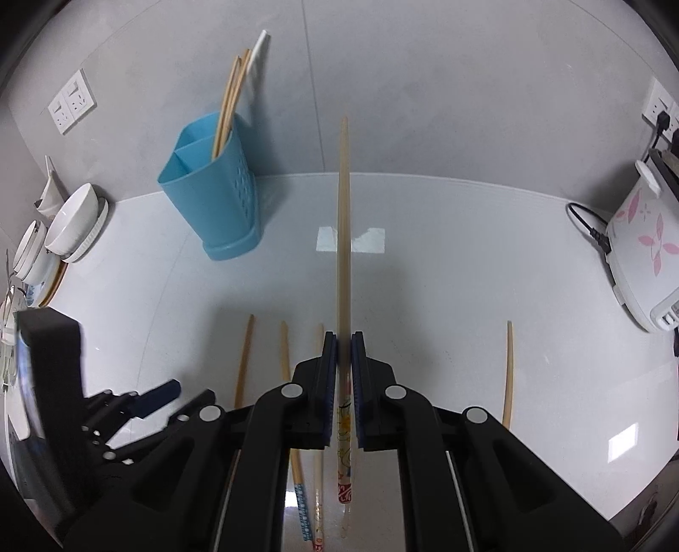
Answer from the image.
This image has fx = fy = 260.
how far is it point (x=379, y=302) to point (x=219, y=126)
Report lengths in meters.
Around 0.264 m, point to point.

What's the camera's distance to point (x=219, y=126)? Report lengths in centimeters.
Somewhere near 22.9 cm.

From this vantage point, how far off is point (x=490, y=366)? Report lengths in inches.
About 8.8 in from the camera.

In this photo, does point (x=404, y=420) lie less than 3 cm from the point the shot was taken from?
No.

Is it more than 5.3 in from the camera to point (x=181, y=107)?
Yes.

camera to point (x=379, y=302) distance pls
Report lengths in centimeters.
It's roughly 26.8 cm from the lens.

